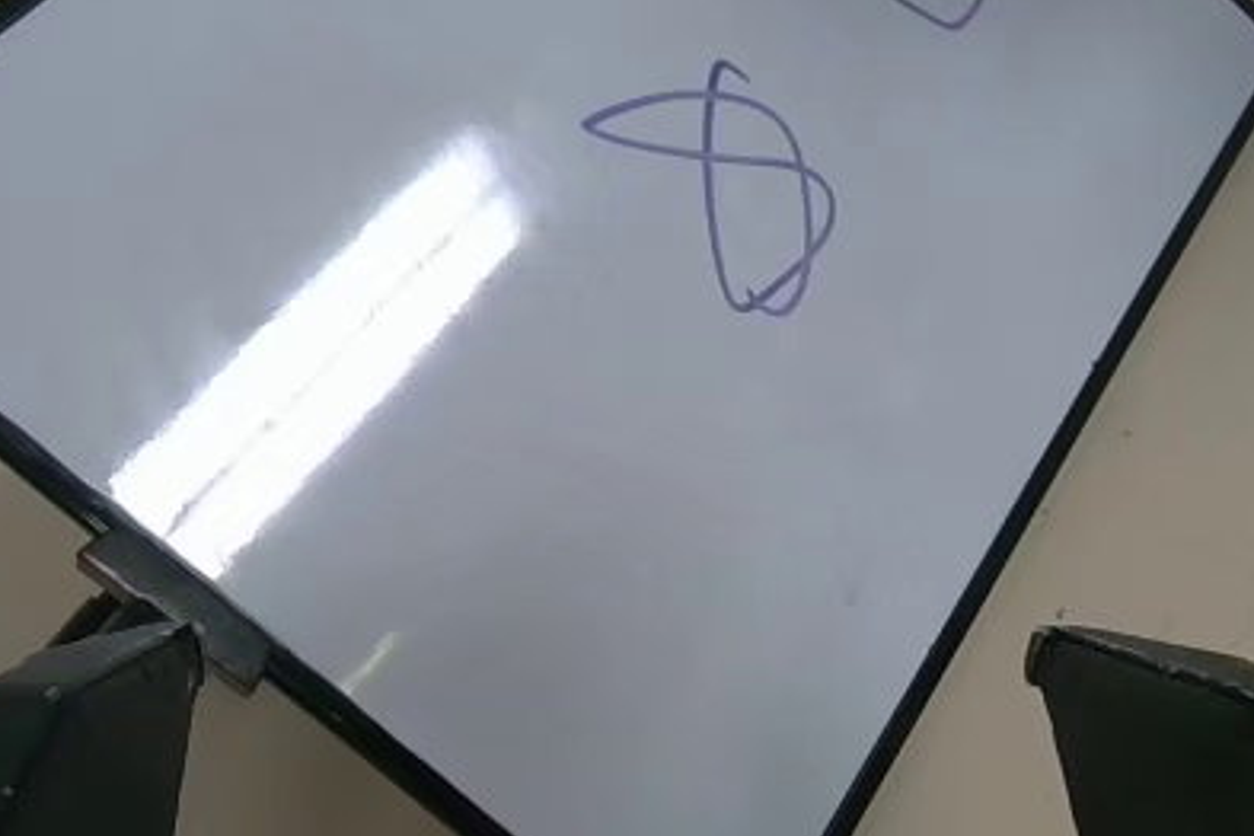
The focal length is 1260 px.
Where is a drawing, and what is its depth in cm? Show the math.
Location: (780, 298)
Opposite edges: (660, 94), (810, 277)
Apparent size = √((810 - 660)² + (277 - 94)²) = 237 px
Physical size ≈ 4.4 cm
Distance from the camera = focal length × physical size / apparent size = 1260 × 4.4 / 237 = 23.4 cm
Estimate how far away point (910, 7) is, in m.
0.262
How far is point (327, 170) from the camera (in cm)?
20.6
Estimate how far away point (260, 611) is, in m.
0.185
